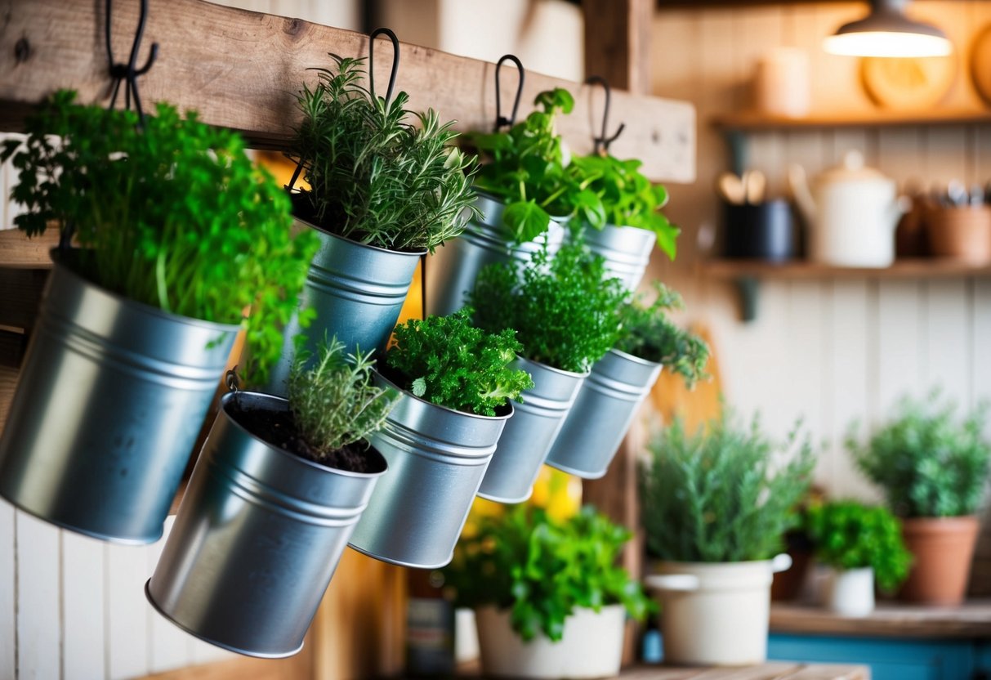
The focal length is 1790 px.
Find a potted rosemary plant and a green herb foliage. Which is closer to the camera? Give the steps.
Potted rosemary plant: pixel (368, 203), depth ≈ 140.5 cm
Green herb foliage: pixel (545, 568), depth ≈ 203.6 cm
Depths: 140.5 < 203.6
Closer: potted rosemary plant
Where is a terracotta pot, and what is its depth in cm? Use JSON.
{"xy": [939, 558], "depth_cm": 258.4}
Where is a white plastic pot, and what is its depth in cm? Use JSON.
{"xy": [716, 610], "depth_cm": 213.8}
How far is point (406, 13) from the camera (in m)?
2.218
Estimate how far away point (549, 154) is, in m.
1.621
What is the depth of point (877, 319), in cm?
282.7
